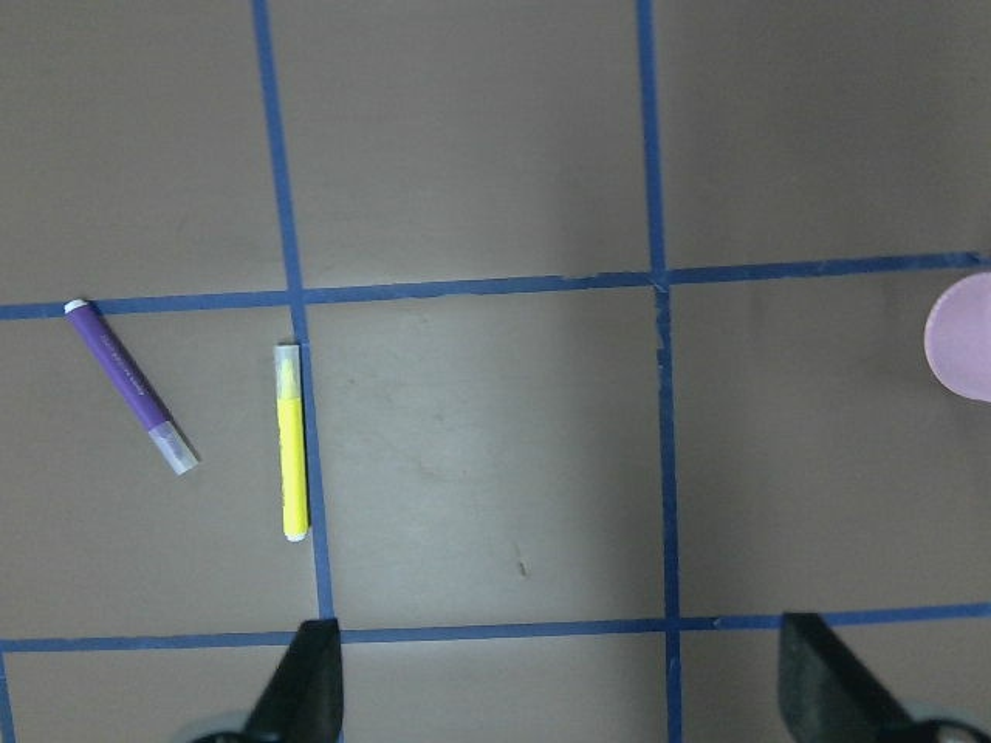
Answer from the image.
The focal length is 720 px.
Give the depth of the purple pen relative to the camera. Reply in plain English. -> The purple pen appears at a camera distance of 47.4 cm.
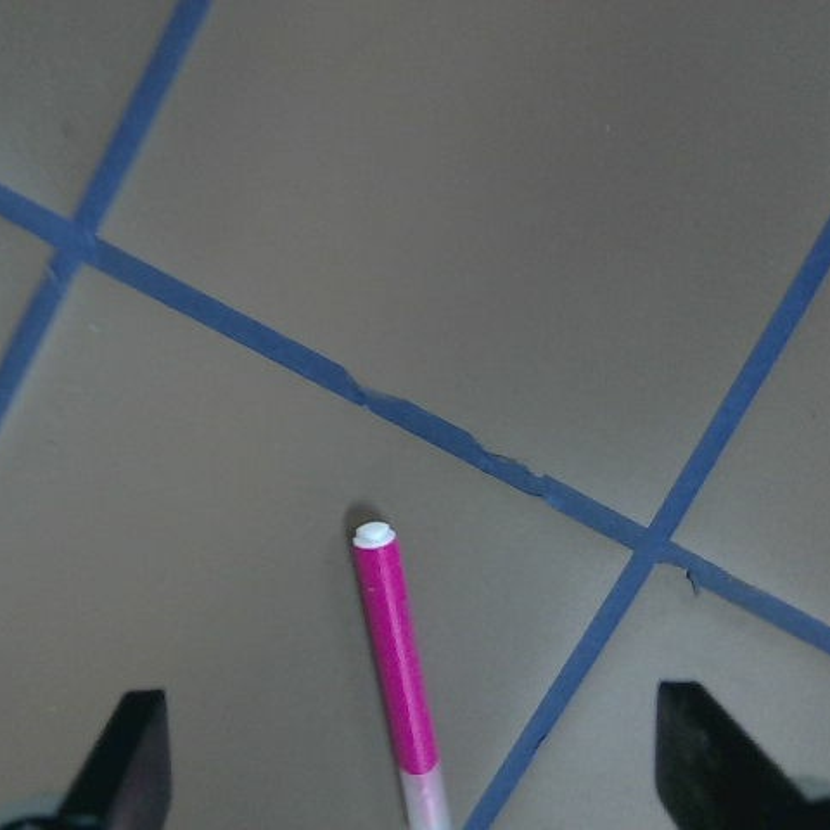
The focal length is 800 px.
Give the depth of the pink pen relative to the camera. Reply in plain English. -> The pink pen appears at a camera distance of 29.1 cm.
